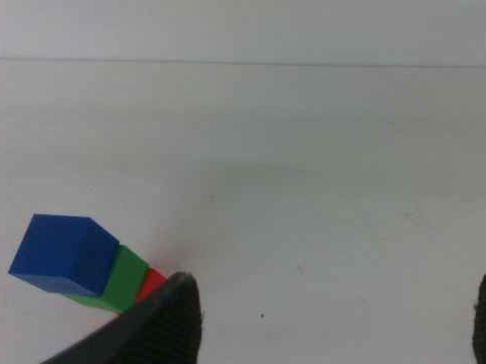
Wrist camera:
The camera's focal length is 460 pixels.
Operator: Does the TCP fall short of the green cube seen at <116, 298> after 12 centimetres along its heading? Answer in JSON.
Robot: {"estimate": true}
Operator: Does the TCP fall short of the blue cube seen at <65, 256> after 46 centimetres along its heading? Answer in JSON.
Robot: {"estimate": false}
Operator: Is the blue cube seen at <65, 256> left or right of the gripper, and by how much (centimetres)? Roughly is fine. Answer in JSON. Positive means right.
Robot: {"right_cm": -20}
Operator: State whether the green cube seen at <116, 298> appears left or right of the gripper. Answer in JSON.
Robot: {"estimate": "left"}
